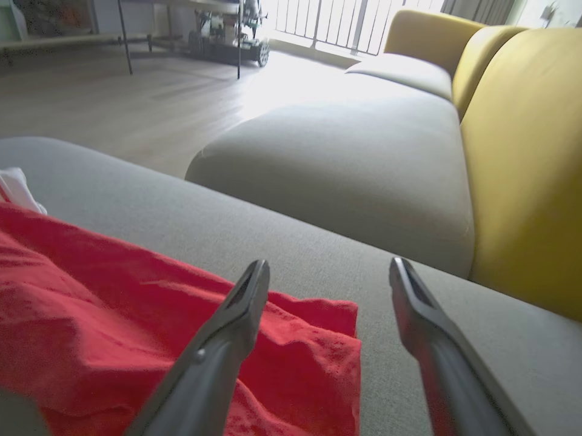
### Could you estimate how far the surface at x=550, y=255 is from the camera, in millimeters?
Its depth is about 381 mm.

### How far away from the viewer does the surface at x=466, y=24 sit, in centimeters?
212.8 cm, roughly.

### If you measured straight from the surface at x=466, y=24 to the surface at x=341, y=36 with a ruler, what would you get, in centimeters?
Estimated: 173.5 cm.

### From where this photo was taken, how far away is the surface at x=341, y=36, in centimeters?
About 356.6 cm from the camera.

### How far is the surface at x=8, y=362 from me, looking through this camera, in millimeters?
Its depth is about 176 mm.

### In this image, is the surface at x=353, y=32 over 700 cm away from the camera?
No

